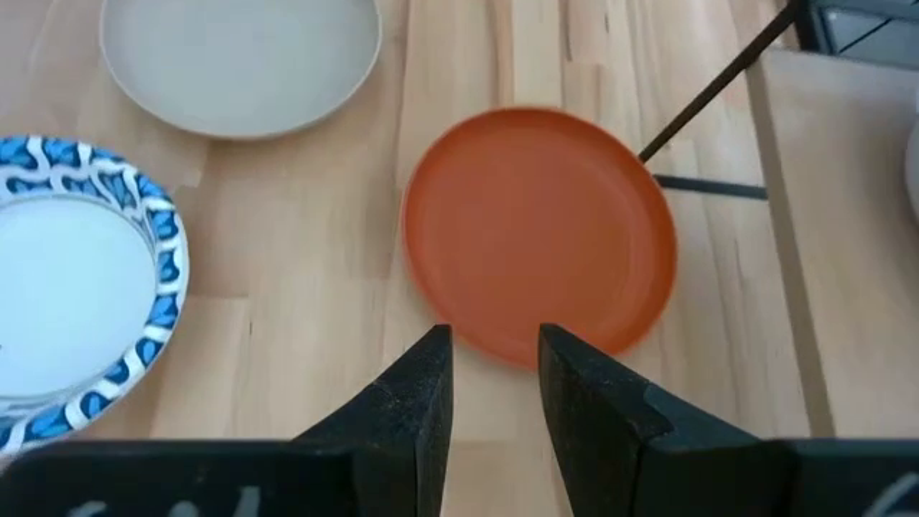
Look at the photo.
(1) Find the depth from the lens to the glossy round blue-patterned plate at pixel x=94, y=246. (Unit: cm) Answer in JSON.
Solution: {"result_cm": 30.3}
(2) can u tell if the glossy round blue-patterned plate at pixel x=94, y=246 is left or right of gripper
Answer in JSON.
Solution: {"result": "left"}
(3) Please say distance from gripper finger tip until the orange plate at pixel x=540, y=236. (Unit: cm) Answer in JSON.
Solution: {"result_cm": 24.7}
